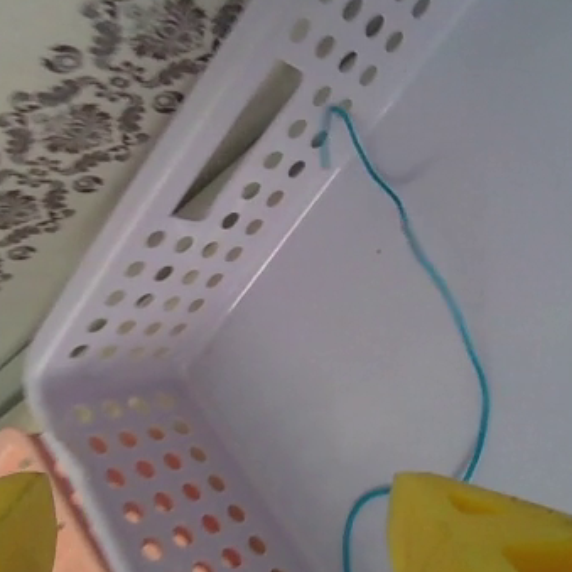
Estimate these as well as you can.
### In a straight line, how far is the perforated lilac plastic basket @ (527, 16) from the fingertips, in centimeters?
21.1 centimetres

